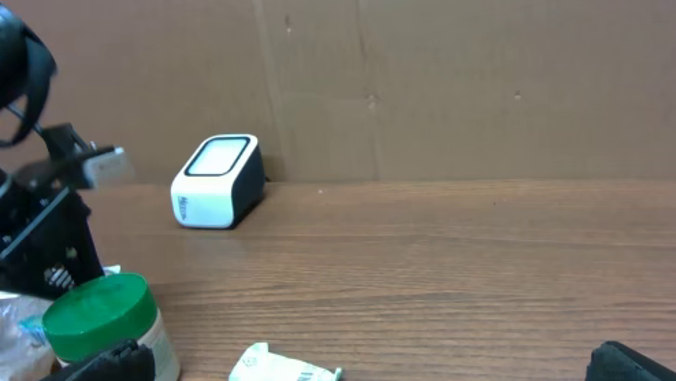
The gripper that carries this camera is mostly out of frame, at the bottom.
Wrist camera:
1. what's the side-to-side gap from the fingers to the small barcode
Measure in cm.
5.2cm left
2. In the wrist image, what vertical offset does the small barcode have from the end effector's pointing axis in cm?
16.8cm down
3. How far forward, along the gripper's axis, is the small barcode from the tips of the jaws in cm?
15.8cm
